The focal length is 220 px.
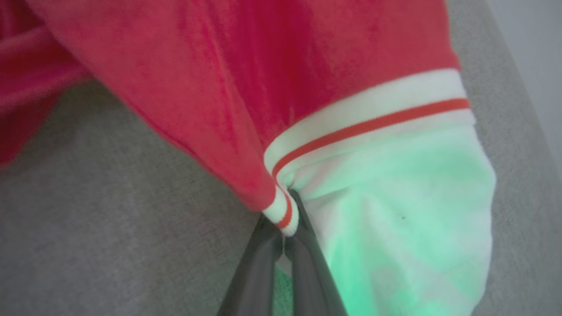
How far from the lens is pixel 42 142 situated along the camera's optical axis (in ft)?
0.242

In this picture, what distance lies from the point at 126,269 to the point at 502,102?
21.7 centimetres

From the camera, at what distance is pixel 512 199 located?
12.6 centimetres

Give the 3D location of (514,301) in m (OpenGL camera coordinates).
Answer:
(0.142, -0.088, -0.123)

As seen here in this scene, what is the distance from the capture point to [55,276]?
0.069 metres

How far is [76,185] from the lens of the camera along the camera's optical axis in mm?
75

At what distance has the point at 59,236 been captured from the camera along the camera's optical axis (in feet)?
0.231

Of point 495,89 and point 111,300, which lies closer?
point 111,300

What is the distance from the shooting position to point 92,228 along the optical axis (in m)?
0.074

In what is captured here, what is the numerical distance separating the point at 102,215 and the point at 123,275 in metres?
0.023

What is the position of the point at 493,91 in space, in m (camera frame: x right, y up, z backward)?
(0.131, 0.041, -0.129)

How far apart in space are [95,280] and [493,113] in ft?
0.694

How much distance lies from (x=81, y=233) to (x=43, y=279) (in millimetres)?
19

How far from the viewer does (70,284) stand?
0.070 metres

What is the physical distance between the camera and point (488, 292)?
11.3cm

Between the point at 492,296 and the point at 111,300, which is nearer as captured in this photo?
the point at 111,300

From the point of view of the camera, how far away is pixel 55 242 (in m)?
0.070

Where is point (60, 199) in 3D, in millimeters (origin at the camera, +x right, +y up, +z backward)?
(-77, -14, -72)

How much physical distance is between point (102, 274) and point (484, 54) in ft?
0.740

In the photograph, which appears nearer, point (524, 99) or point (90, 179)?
point (90, 179)

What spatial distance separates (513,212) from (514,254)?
2.5cm
